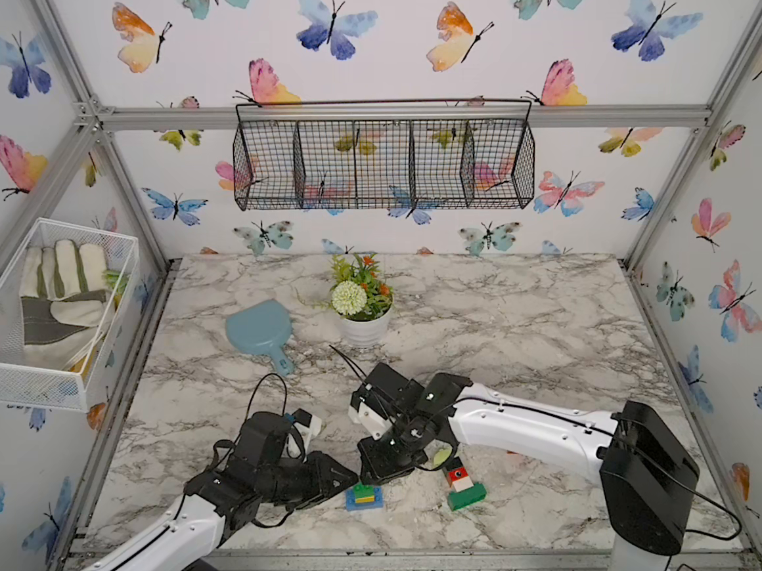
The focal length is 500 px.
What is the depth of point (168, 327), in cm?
111.2
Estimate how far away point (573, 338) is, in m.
1.09
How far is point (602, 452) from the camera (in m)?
0.48
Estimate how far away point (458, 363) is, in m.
1.06
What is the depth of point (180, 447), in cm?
93.4
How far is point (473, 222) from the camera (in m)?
1.20
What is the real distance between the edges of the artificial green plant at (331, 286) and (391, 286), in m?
0.14
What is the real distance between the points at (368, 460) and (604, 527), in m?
0.45
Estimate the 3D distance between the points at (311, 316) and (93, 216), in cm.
49.1
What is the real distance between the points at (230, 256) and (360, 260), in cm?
44.0
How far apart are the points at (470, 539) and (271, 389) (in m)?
0.47
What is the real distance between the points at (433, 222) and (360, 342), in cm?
35.0
